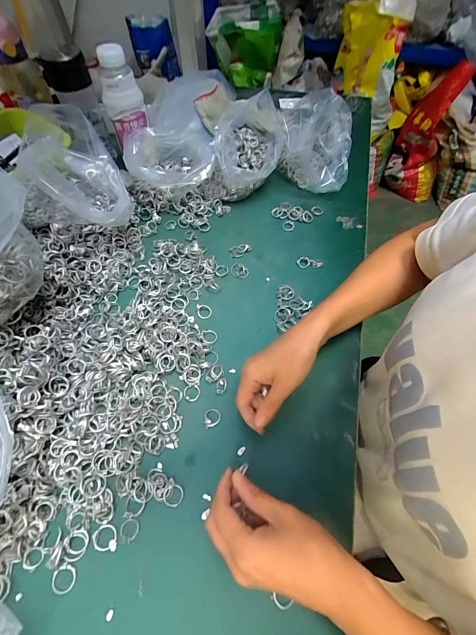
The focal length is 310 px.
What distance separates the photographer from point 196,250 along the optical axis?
48.5 centimetres

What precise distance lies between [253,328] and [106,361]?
0.200 m

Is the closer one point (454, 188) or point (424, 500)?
point (424, 500)

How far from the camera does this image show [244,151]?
0.561 meters

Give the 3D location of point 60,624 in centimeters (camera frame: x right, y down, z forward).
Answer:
(-16.0, 27.6, 27.8)

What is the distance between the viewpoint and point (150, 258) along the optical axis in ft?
1.641

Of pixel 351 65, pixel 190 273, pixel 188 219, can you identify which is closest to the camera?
pixel 190 273

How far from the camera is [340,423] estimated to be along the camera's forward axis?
0.364 m

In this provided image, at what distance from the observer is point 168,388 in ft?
1.278

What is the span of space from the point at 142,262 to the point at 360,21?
1.458 meters

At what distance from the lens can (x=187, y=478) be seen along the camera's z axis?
338mm

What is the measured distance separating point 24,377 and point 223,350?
22.7 cm

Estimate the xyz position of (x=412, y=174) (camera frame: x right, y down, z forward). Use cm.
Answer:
(91.8, -75.1, 161.7)

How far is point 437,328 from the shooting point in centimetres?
23.2

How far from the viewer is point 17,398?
317mm

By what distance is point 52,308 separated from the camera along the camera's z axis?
41.4 centimetres

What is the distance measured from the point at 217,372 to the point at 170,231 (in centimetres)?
28.3

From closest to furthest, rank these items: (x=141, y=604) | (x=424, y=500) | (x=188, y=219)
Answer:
1. (x=424, y=500)
2. (x=141, y=604)
3. (x=188, y=219)

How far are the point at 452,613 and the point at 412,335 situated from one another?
26.4cm

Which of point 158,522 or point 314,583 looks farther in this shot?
point 158,522

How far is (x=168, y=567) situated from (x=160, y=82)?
1005mm

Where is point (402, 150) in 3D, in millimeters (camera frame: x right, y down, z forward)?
(825, -837, 1540)
